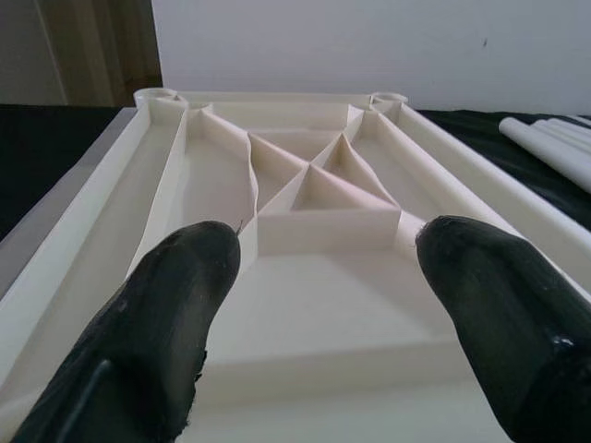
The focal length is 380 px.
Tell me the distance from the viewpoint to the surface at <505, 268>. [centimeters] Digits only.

6.8

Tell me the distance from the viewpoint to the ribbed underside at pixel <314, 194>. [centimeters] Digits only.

29.4

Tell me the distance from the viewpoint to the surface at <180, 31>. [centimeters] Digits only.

53.6

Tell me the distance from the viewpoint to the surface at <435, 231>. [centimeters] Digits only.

9.4

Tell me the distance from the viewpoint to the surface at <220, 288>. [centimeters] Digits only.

8.8

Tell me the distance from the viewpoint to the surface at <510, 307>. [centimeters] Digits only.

6.5

